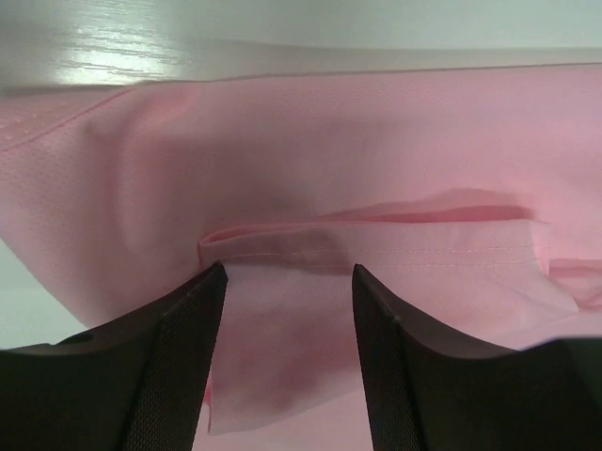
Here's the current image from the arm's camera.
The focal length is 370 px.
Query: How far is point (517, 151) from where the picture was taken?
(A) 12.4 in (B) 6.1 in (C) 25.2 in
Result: (B)
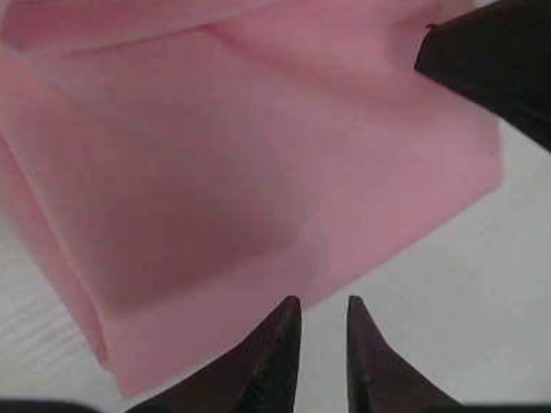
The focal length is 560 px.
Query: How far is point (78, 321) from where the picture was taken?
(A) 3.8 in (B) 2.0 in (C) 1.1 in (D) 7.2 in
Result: (D)
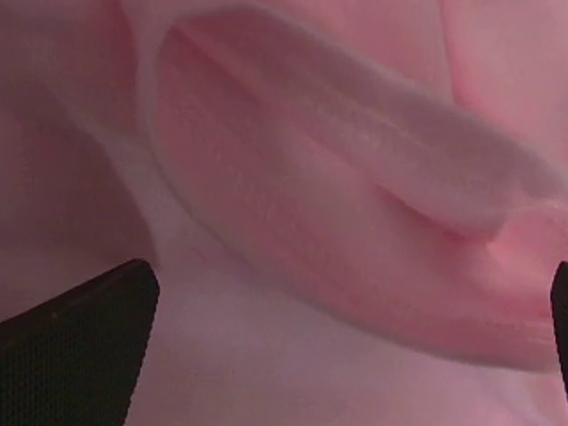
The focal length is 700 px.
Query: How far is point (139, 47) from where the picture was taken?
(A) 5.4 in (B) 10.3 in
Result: (A)
